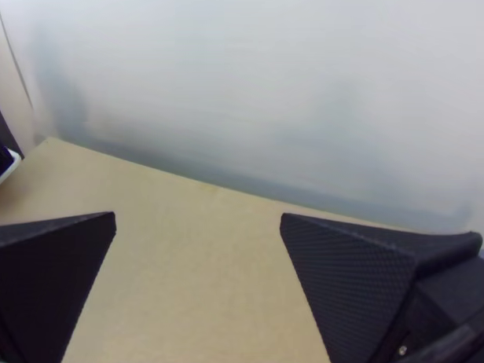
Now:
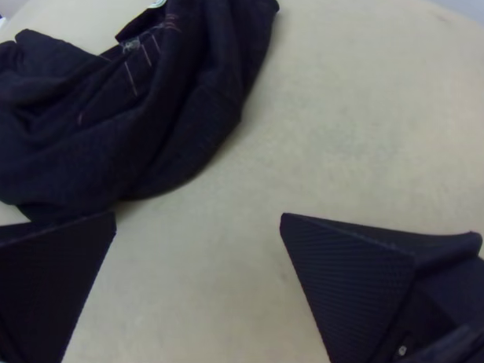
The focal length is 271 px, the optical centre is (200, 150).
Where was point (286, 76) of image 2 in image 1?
[226, 301]
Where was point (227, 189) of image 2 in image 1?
[188, 359]
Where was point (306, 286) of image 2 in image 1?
on the gripper
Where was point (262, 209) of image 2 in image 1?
out of view
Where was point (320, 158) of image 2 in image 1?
[236, 348]
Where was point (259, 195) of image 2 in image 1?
out of view
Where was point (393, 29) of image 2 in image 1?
hidden
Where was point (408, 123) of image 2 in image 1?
[293, 328]
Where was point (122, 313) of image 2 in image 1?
out of view
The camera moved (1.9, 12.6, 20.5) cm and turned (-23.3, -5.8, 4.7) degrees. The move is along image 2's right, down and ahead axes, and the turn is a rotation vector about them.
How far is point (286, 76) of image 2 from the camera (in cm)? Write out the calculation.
Same point in image 1: (226, 301)
Lens distortion: too large to triangulate
Depth: about 21.6 cm
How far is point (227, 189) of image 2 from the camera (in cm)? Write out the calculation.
Same point in image 1: (188, 359)
Lens distortion: too large to triangulate
Depth: about 18.4 cm
